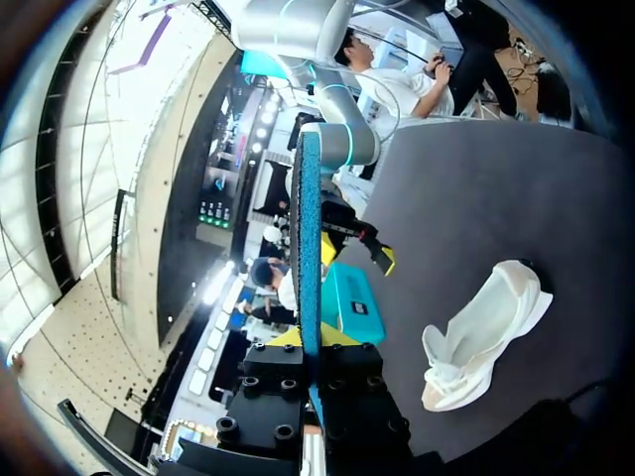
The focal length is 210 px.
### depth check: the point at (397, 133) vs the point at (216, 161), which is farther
the point at (216, 161)

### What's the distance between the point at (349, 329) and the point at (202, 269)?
about 23 ft

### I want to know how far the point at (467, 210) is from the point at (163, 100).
about 21 ft

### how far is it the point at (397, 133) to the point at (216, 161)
about 21 ft

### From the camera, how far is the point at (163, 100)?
about 11 ft

